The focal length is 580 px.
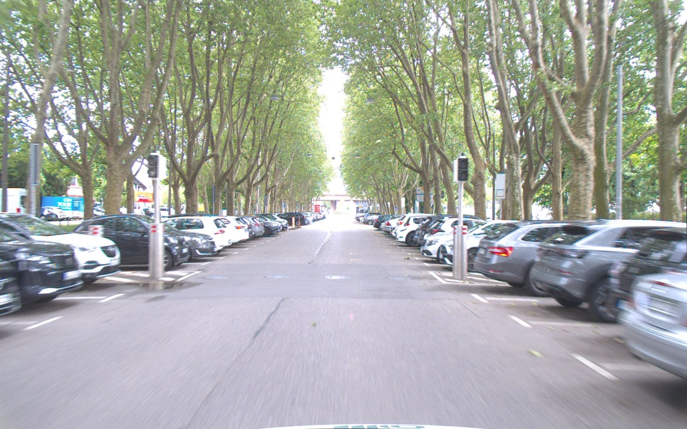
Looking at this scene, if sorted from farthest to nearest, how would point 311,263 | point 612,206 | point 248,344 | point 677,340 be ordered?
point 612,206 > point 311,263 > point 248,344 > point 677,340

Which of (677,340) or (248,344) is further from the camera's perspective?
(248,344)

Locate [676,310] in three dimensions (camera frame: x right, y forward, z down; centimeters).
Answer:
(274, 484, 79)

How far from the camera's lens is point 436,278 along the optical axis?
46.4 ft

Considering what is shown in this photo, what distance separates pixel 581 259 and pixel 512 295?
2675mm

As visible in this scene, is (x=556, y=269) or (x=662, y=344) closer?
(x=662, y=344)

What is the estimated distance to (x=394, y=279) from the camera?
13795 mm

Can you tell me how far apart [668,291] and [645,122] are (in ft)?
126

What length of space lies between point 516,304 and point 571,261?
4.92 ft

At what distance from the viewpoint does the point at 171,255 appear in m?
16.2

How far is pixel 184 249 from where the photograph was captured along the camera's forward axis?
54.9ft

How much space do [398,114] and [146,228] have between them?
128ft

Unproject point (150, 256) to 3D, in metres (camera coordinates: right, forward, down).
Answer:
(-5.57, 16.18, 1.20)

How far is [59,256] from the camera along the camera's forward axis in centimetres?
962

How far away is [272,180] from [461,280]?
64103 mm

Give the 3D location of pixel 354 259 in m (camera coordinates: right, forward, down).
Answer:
(0.19, 20.08, 1.59)

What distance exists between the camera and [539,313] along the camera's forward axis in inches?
363

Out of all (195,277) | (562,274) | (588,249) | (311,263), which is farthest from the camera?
(311,263)

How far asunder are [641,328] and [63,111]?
44928 mm

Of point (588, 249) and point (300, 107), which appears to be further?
point (300, 107)

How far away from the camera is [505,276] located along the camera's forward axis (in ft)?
38.2

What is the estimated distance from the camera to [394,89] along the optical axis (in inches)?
2050

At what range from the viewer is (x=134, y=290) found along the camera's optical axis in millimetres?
11898
